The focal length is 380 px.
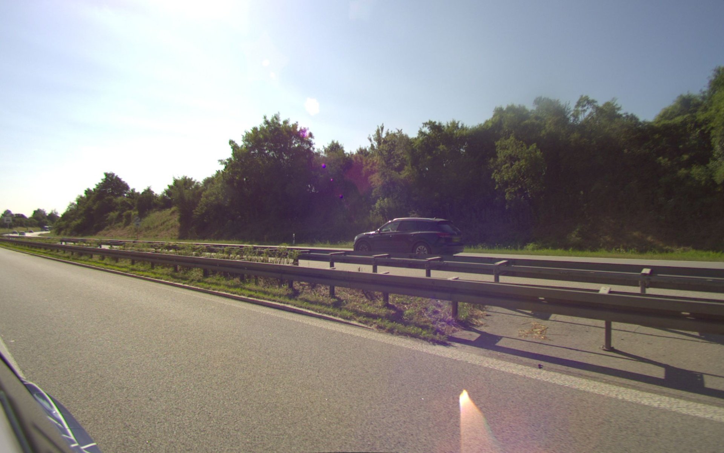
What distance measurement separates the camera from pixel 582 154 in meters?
23.2

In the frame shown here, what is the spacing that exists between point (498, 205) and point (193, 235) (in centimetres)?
4282

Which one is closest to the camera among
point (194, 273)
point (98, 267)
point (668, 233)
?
point (194, 273)

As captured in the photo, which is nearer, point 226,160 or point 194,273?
point 194,273

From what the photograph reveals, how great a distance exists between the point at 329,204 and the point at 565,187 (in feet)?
70.5

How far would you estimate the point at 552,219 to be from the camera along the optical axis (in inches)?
925

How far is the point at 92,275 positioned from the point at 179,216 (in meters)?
49.6

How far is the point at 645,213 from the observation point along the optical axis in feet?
67.5

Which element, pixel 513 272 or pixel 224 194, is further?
pixel 224 194

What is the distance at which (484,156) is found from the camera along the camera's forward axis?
29.4 meters

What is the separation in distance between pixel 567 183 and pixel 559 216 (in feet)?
11.0

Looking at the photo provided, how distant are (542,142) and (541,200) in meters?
3.70

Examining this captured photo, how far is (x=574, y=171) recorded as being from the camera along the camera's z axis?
2706 centimetres

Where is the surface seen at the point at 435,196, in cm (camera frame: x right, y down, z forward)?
(579, -204, 2750)

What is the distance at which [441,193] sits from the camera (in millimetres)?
29421

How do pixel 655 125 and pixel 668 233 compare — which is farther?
pixel 655 125

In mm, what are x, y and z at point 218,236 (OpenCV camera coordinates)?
(-17352, 1332, 47526)

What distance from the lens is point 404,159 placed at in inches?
1244

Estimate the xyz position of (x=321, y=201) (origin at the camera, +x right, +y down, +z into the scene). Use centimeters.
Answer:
(-366, -239, 3952)

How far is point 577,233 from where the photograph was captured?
21007 mm

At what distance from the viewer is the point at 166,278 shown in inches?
433

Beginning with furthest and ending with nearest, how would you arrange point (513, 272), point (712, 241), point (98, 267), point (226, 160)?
1. point (226, 160)
2. point (712, 241)
3. point (98, 267)
4. point (513, 272)

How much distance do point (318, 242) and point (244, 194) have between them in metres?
17.8
